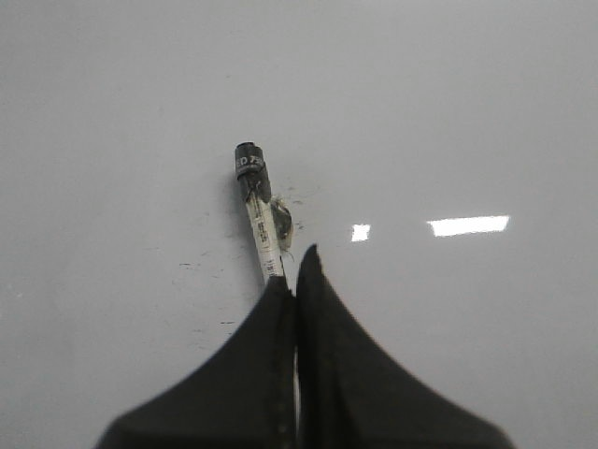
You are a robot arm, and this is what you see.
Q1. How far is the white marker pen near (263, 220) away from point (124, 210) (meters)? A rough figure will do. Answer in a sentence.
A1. They're about 0.11 m apart.

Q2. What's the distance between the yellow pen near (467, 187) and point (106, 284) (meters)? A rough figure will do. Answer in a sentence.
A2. I don't see the yellow pen anywhere in the frame.

